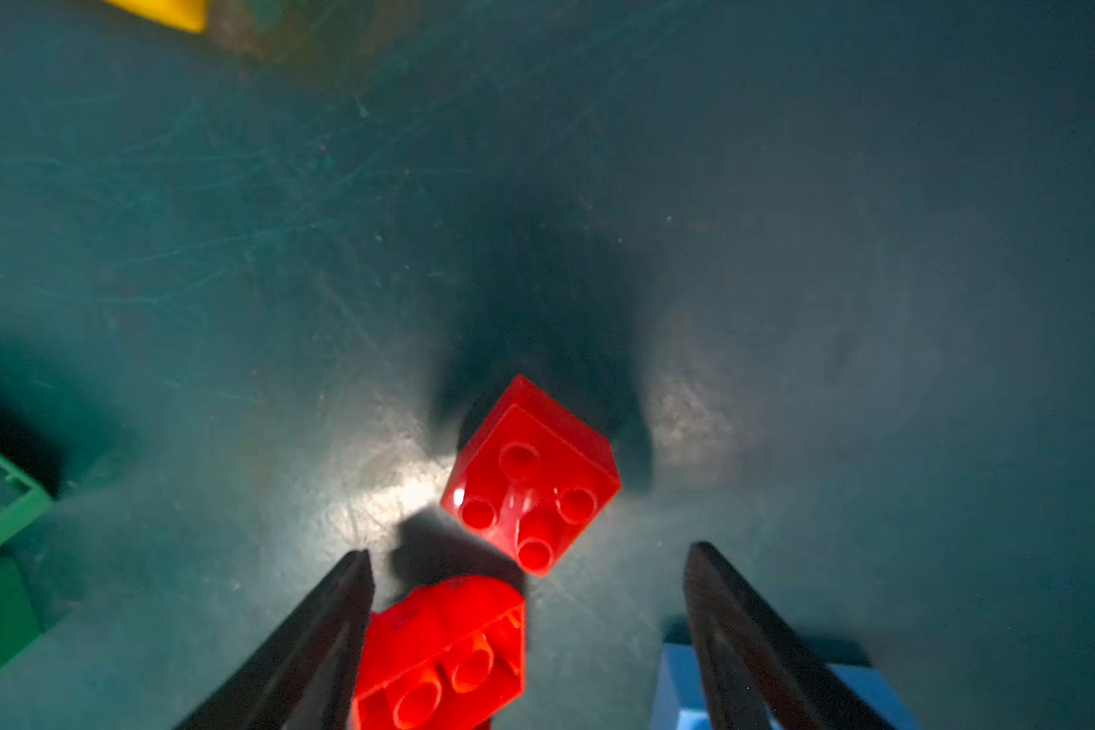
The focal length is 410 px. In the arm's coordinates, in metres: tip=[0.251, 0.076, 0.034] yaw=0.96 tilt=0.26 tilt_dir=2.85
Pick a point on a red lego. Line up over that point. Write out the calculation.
Red lego: pixel (533, 482)
Spot straight below the gripper: (507, 563)
Offset right in the image: about 0.006 m
Offset up in the image: about 0.020 m
Image right, in the arm's axes = (cos(yaw), sin(yaw)) = (cos(0.96), sin(0.96)) = (0.574, 0.819)
Image up, in the arm's axes = (-sin(yaw), cos(yaw)) = (-0.819, 0.574)
Move = offset right * image right + offset up * image up = 0.006 * (0.574, 0.819) + 0.020 * (-0.819, 0.574) = (-0.013, 0.016) m
New position = tip + move = (0.251, 0.076) + (-0.013, 0.016) = (0.238, 0.092) m
Distance to move = sqrt((-0.013)^2 + 0.016^2) = 0.021 m
Lined up before the move (within 0.02 m)? 0.021 >= 0.02, so no
